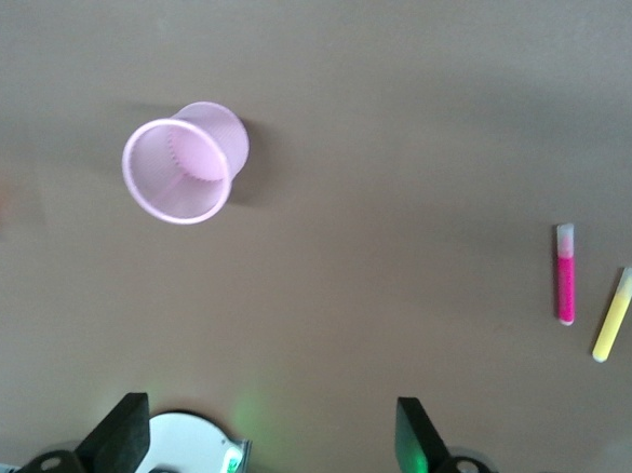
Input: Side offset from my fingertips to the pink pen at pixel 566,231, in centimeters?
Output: 29.2 right
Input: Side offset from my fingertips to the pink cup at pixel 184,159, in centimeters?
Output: 10.9 left
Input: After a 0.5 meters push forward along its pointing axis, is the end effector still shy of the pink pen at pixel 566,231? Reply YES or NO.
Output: NO
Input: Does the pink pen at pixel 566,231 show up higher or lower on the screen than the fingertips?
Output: higher
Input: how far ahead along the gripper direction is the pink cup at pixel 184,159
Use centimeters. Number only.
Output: 28.4
